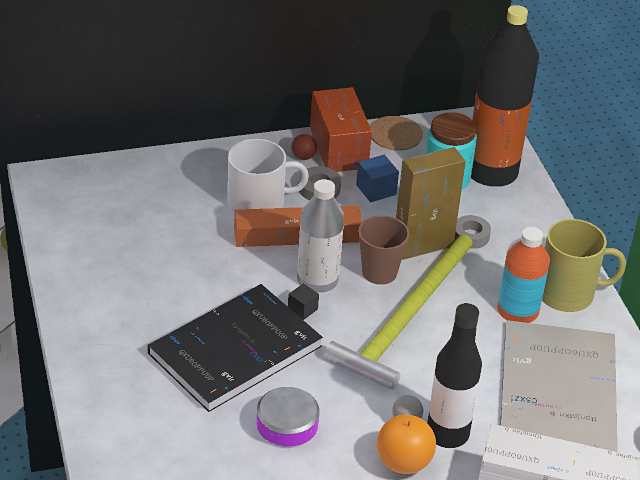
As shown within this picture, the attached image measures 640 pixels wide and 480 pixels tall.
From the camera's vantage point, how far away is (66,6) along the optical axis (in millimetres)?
2453

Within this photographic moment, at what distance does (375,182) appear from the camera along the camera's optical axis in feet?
8.17

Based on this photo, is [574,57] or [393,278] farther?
[574,57]

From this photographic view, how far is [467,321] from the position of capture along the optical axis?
1998mm

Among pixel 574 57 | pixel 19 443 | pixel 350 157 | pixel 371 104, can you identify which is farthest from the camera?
pixel 574 57

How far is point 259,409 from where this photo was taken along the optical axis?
2.13 metres

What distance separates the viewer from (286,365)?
2235 millimetres

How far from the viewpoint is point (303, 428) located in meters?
2.11

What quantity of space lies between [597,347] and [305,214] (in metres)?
0.47

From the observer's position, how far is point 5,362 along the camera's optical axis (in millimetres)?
3359

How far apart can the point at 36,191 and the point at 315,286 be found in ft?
1.60

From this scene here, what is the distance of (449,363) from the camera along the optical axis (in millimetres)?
2044

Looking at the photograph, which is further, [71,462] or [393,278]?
[393,278]

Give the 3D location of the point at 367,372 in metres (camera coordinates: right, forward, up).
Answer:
(0.067, 2.211, -0.186)

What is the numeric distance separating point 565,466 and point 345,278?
0.51 m

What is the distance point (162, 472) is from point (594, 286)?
71.0 cm

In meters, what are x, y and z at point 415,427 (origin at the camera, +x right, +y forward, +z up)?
(0.125, 2.067, -0.246)
